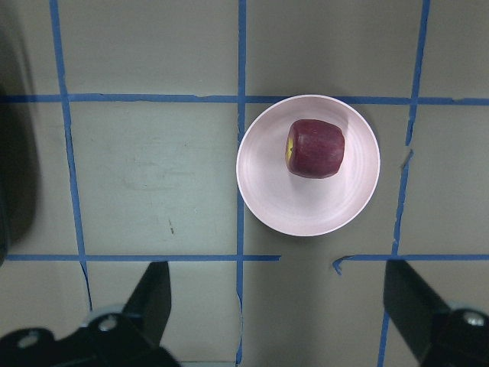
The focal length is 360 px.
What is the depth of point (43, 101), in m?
0.484
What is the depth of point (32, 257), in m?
0.540
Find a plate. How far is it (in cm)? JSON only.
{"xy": [306, 206], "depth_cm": 52.7}
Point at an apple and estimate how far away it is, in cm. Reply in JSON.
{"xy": [315, 148], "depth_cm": 43.0}
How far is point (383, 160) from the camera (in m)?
0.518
